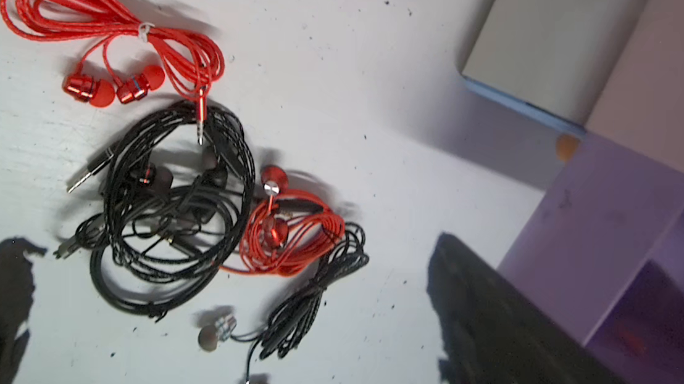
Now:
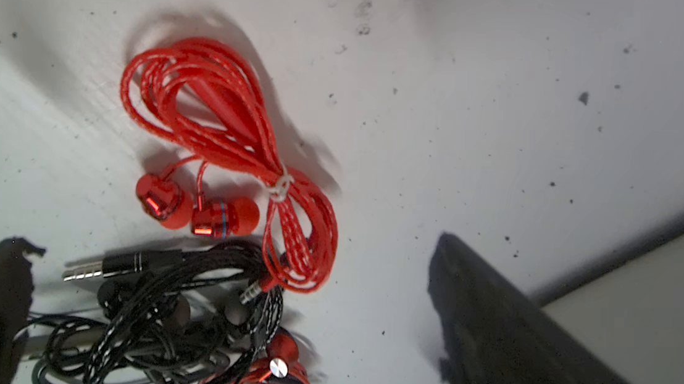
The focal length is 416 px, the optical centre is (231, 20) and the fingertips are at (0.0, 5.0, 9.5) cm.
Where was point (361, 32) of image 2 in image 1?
out of view
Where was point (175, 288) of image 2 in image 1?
[140, 153]
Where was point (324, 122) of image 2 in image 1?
out of view
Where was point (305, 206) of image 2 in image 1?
[176, 38]
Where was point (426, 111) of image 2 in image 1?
out of view
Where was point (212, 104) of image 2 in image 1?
[65, 2]
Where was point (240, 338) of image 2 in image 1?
[226, 179]
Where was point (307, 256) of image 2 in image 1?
[194, 66]
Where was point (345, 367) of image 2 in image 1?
[359, 184]
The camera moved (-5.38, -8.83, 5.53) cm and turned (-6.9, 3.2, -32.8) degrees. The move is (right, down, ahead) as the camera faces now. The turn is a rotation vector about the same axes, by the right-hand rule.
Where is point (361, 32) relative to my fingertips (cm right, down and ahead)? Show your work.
Same point in image 1: out of view, so can't triangulate
Depth ≈ 12.2 cm
Right of the camera = (x - centre x) * depth / focal length = (361 - 231) * 12.2 / 416 = 3.8 cm
Down from the camera = (y - centre y) * depth / focal length = (32 - 20) * 12.2 / 416 = 0.4 cm
From the fingertips = (right, down, depth) - fingertips = (3.8, 0.4, 12.2) - (0.0, 5.0, 9.5) = (3.8, -4.6, 2.7) cm
Would closing now pinch that exact spot? no
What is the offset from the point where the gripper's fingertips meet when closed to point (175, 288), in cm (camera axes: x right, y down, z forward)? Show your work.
Same point in image 1: (140, 153)
Lens distortion: small
Without the rotation = (140, 153) rotated by (6.9, -3.2, 32.8) degrees = (75, 28)
Shift in y = 28 - 288 = -260 px
Pixels from centre = 28 - 20 = 8 px
Depth = (focal length * move down - pixels from centre * move ahead) / shift = (416 * (-8.83) - 8 * 5.53) / (-260) = (-3673.28 - 44.24) / (-260) = -3717.52 / (-260) = 14.3 cm
Right of the camera ≈ -1.9 cm
Down from the camera ≈ 8.7 cm
From the fingertips = (right, down, depth) - fingertips = (-1.9, 8.7, 14.3) - (0.0, 5.0, 9.5) = (-1.9, 3.7, 4.8) cm
Would closing now pinch that exact spot? no
